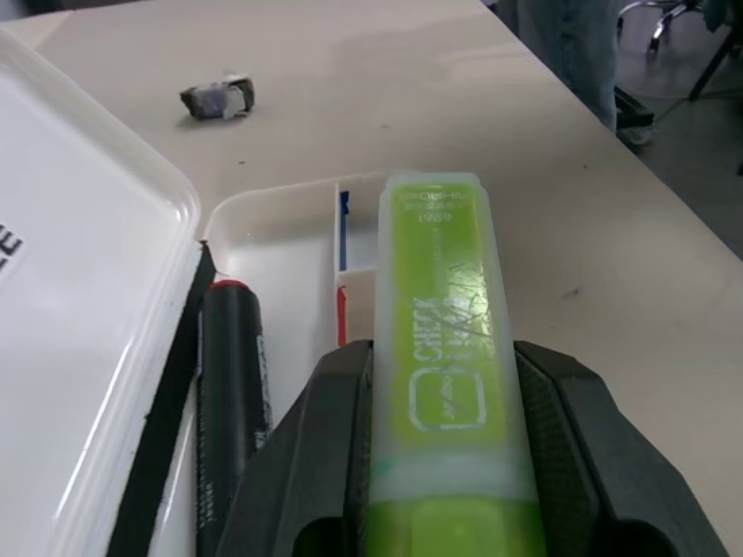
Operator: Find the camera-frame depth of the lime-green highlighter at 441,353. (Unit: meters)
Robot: 0.096 meters
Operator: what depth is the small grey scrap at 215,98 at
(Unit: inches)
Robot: 11.5 inches
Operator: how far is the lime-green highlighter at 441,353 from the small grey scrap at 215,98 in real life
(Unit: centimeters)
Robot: 26.0 centimeters
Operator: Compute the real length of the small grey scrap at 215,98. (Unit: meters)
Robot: 0.038 meters
